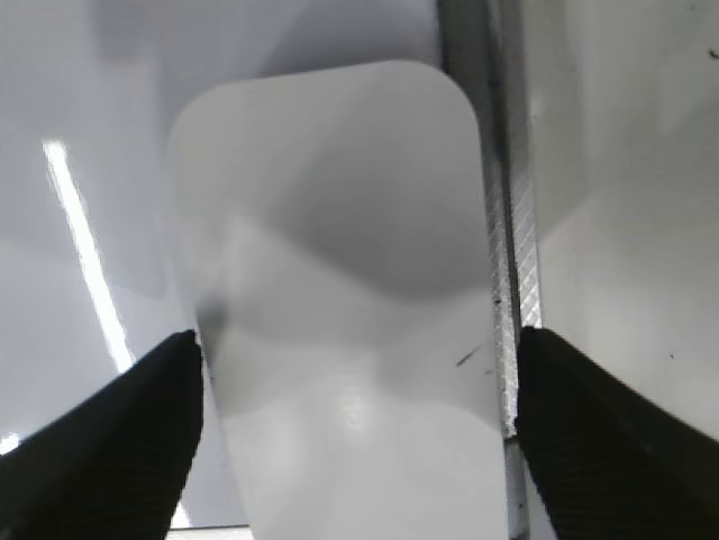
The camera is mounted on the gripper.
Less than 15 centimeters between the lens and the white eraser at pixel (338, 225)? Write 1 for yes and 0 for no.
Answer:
1
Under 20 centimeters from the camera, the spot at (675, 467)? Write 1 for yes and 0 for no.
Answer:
1
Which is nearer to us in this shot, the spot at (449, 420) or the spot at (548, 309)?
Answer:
the spot at (449, 420)
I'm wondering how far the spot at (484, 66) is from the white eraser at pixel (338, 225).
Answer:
5.2 centimeters
